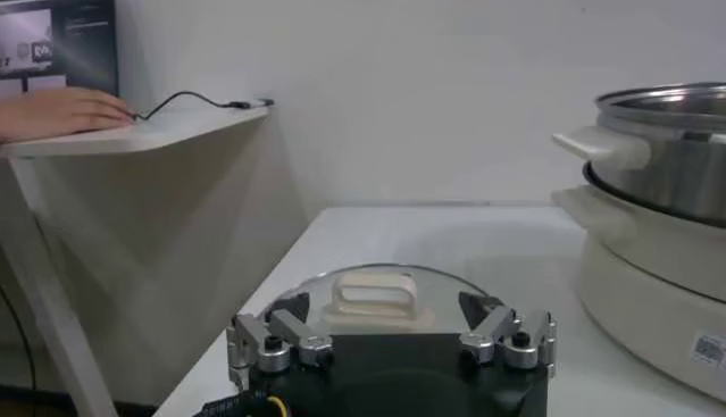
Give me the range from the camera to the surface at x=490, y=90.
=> Its depth is about 64.6cm.
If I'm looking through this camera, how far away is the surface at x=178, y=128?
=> The depth is 48.7cm.
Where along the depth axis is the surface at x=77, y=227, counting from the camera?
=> Somewhere near 93.6cm.
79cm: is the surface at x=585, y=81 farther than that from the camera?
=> no
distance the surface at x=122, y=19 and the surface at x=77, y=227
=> About 52.4cm apart.
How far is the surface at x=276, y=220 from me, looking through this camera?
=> Close to 81.9cm.
